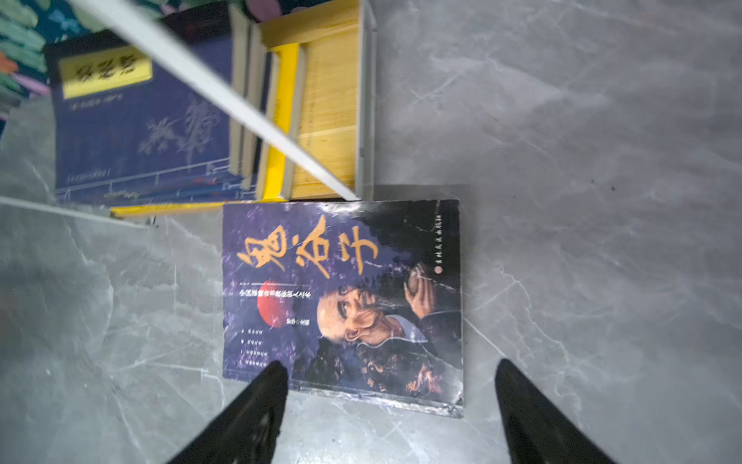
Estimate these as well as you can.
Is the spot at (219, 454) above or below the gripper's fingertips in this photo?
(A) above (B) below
B

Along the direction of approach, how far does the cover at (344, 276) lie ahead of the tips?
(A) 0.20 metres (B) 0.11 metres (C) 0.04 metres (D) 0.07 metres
B

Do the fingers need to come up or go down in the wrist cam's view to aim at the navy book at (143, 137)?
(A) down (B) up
B

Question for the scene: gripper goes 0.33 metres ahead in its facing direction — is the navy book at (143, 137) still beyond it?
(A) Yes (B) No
B

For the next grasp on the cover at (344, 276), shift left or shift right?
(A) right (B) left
B

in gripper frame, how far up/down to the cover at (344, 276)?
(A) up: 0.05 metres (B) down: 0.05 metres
B

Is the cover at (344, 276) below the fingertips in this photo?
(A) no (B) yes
A

